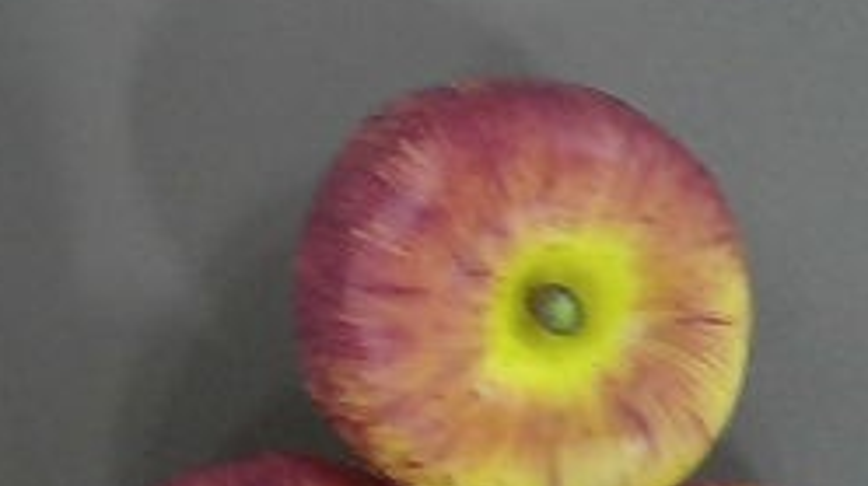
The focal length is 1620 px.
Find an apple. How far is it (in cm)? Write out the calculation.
Location: (526, 316)
Opposite edges: (299, 309), (750, 309)
Size in pixels = 750 - 299 = 451 px
Real size: about 6.8 cm
Depth = focal length * real size / size in pixels = 1620 * 6.8 / 451 = 24.4 cm
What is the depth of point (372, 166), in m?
0.246
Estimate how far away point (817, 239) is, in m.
0.304
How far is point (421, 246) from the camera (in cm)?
23.6
